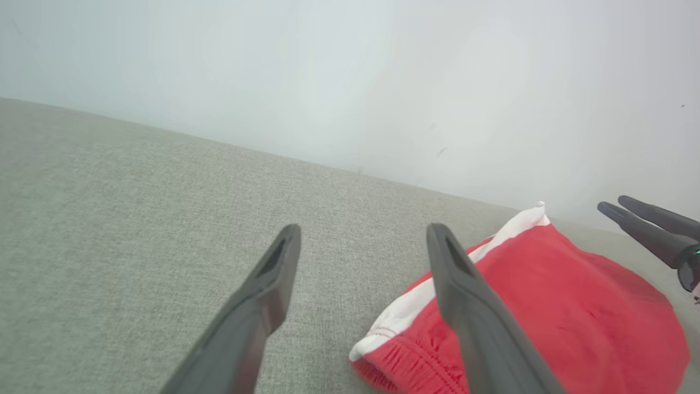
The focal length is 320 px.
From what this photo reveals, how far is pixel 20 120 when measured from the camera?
0.899 ft

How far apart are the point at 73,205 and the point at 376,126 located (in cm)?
38.6

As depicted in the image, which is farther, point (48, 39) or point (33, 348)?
point (48, 39)

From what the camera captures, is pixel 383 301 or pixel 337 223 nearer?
pixel 383 301

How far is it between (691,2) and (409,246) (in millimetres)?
570

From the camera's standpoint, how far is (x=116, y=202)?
21.5 cm

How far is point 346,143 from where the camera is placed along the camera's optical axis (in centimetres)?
50.9

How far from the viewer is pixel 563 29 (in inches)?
17.34

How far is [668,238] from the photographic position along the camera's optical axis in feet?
0.847

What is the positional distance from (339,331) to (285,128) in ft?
1.226

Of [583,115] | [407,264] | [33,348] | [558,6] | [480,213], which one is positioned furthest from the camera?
[583,115]

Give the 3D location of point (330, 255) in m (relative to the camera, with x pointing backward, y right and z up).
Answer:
(-0.223, -0.014, -0.042)

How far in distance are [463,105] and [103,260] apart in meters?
0.477

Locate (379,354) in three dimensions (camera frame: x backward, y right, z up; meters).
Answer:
(-0.149, 0.015, -0.077)

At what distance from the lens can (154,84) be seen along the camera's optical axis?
0.442 meters

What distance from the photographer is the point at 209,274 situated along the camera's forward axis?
0.603 ft

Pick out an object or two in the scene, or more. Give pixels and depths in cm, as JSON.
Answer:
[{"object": "pale wall", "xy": [359, 53], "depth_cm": 44.3}]

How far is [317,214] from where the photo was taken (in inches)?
10.35
